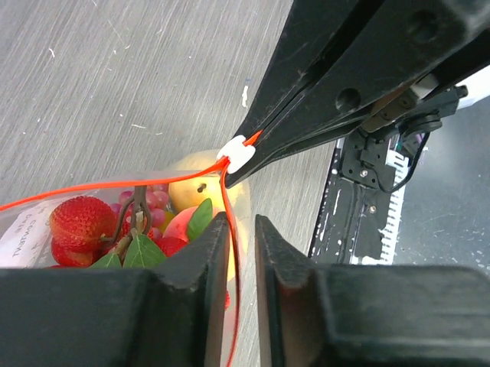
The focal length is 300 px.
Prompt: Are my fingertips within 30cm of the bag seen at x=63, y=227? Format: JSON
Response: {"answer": true}

